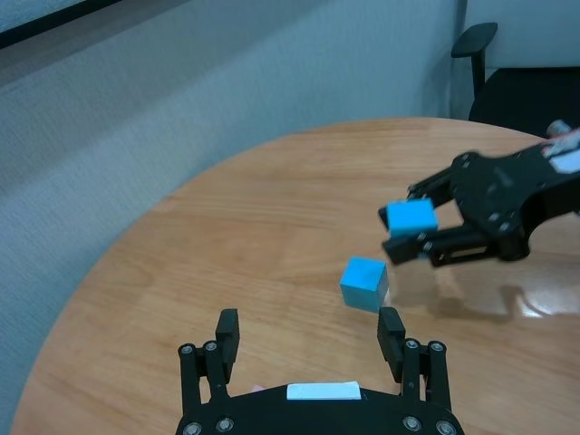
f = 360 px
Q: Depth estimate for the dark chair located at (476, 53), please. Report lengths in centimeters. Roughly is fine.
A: The camera is 99 centimeters from the dark chair located at (476, 53).
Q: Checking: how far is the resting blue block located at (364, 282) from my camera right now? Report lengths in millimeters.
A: Around 279 millimeters.
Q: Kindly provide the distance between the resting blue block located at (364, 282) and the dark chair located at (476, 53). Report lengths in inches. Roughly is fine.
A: About 39 inches apart.
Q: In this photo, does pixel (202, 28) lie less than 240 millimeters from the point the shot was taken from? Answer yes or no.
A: No
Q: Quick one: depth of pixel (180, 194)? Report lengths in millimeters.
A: It's roughly 519 millimeters from the lens.
